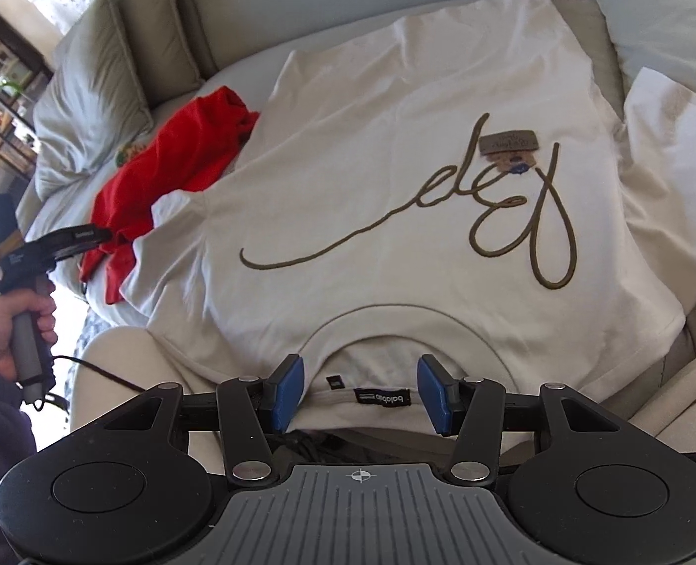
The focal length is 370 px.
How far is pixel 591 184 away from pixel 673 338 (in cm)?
11.7

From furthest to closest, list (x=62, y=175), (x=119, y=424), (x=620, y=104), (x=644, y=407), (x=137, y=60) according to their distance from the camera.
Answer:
(x=62, y=175), (x=137, y=60), (x=620, y=104), (x=644, y=407), (x=119, y=424)

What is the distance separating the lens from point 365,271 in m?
0.255

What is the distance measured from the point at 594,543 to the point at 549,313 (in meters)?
0.172

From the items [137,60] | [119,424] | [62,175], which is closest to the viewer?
[119,424]

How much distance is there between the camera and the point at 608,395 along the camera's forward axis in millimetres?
155

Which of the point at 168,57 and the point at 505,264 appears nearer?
the point at 505,264

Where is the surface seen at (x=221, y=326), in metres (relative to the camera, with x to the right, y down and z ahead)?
(-0.104, 0.036, 0.291)

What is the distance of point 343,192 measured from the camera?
1.020ft

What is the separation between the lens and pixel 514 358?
186mm

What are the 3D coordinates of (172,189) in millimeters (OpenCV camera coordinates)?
(-235, -123, 445)

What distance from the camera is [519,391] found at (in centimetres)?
17.9

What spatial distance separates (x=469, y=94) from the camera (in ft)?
1.042

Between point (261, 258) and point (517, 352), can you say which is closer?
point (517, 352)

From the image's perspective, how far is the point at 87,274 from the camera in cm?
48.3

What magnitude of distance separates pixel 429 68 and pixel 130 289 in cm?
42.4

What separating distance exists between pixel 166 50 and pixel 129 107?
0.167 m

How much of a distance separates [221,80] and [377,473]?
2.679ft

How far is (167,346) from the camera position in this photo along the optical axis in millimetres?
299

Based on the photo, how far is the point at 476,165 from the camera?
0.264m

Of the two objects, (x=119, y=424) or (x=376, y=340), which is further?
(x=376, y=340)

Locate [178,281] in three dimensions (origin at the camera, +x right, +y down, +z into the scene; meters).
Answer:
(-0.165, -0.001, 0.336)

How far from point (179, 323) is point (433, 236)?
0.769 feet
